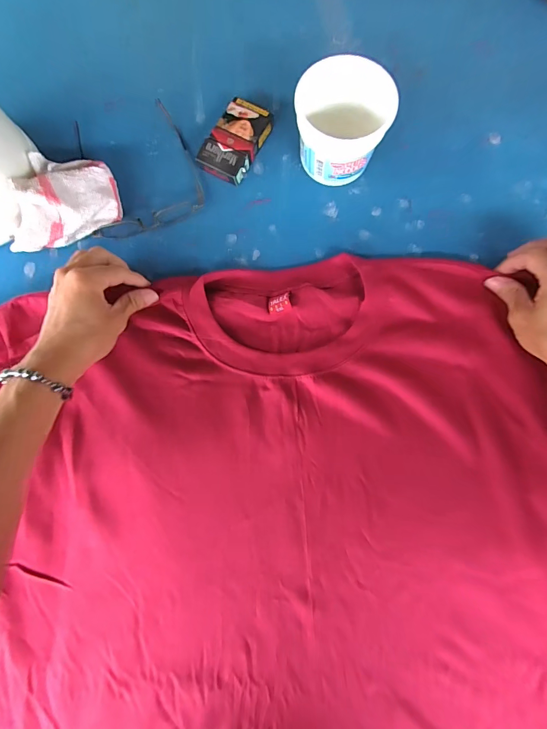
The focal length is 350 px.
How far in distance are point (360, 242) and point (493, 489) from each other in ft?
0.943

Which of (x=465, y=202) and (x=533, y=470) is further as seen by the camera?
(x=465, y=202)

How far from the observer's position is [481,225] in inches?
15.19

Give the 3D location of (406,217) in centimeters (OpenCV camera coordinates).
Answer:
(14.9, -16.5, 38.8)

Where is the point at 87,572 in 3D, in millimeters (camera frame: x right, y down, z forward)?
(-180, 200, 332)

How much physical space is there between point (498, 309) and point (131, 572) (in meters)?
0.455

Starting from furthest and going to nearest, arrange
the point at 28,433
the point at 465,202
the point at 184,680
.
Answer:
the point at 465,202, the point at 184,680, the point at 28,433

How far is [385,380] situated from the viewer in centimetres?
35.4

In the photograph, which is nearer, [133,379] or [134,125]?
[133,379]

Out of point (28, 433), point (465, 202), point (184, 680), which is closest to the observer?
point (28, 433)

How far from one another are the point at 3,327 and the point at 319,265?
1.090 ft

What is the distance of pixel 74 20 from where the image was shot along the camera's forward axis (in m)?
0.437

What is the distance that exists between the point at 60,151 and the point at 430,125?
0.426 metres

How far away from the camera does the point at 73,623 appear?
32.6cm

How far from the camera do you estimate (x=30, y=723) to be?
0.311 m

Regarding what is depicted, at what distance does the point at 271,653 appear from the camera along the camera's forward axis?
32.0cm

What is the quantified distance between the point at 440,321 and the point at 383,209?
0.466 feet

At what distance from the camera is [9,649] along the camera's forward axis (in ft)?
1.039

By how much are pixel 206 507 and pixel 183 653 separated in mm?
130

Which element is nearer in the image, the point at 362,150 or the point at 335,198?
the point at 362,150

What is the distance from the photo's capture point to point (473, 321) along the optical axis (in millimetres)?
361

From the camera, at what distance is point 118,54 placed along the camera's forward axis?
0.432m

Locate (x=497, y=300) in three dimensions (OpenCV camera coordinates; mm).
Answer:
(235, -68, 364)
